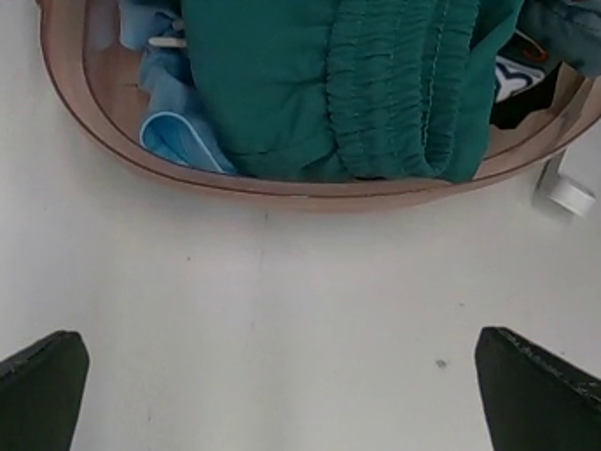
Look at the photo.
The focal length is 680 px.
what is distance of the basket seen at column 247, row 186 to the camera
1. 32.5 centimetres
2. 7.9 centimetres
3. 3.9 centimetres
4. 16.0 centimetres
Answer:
1. 32.5 centimetres
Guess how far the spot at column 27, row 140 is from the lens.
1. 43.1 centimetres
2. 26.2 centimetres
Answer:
1. 43.1 centimetres
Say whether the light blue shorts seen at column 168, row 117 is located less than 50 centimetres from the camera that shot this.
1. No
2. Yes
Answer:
2. Yes
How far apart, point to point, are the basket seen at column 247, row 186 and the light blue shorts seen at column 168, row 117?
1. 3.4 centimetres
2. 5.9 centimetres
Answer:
2. 5.9 centimetres
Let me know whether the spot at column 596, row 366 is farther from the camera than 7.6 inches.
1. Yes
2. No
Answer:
1. Yes
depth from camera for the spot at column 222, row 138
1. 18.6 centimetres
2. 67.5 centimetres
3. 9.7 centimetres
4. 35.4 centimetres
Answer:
4. 35.4 centimetres
